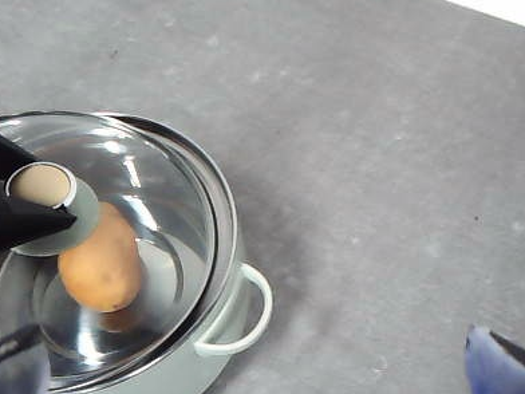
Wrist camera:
Along the gripper's forward direction, how far do the fingertips have left to the potato @ (101,259)? (in inches)
12.3 inches
Operator question: is the potato @ (101,259) on the right of the gripper? Answer yes or no.
no
